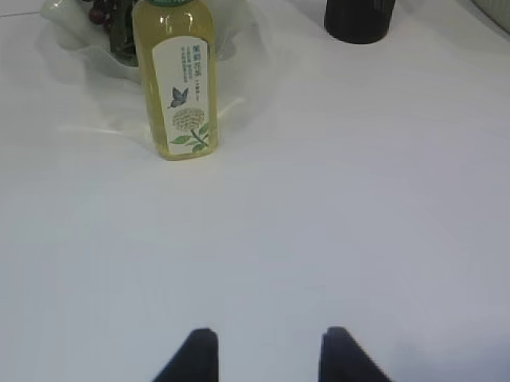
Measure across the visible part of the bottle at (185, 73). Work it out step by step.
True size ≈ 6.0 cm
Edges: (142, 79), (215, 70)
Size in pixels = √((215 − 142)² + (79 − 70)²) = 74 px
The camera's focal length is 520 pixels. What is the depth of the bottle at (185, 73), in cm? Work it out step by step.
Distance = focal length × true size / size in pixels = 520 × 6.0 / 74 = 42.2 cm
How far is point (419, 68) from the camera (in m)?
0.598
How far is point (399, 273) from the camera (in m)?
0.423
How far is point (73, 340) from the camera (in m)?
0.378
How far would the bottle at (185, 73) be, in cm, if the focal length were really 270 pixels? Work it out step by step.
Distance = focal length × true size / size in pixels = 270 × 6.0 / 74 = 21.9 cm
